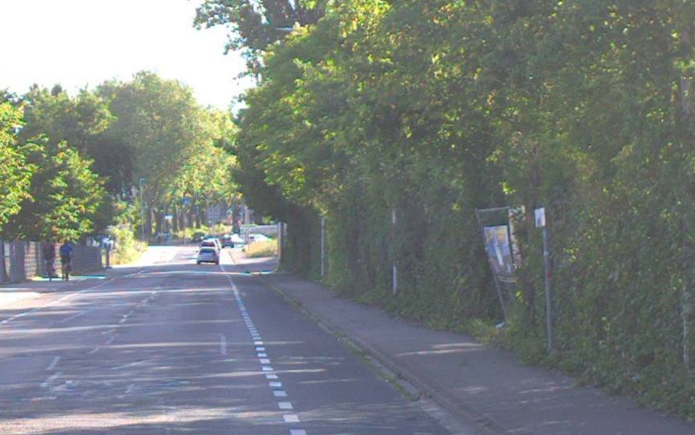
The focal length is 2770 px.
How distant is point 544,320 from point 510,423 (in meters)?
14.5

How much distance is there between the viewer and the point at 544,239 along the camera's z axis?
1451 inches

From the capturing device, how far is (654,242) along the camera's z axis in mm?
25962

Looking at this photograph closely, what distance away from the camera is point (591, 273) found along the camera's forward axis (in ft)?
103

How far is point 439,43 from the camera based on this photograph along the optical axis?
37.2 meters

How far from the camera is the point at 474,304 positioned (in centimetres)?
4544

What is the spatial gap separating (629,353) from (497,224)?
16.7 meters

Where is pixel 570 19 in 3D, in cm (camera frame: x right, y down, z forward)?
(191, -169, 2395)

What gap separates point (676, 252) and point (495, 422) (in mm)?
3111

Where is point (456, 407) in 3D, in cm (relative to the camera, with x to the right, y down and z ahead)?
(97, 169, 2491)

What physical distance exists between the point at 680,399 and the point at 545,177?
42.4 feet

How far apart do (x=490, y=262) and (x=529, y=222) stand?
215 inches

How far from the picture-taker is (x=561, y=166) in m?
35.5

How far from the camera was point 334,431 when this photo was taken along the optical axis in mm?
21233

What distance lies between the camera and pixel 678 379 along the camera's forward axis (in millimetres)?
24378

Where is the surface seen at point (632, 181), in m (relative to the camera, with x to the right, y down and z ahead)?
(2.89, -0.36, 28.30)

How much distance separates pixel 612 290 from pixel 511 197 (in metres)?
15.6

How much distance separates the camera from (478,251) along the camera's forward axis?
45507 mm
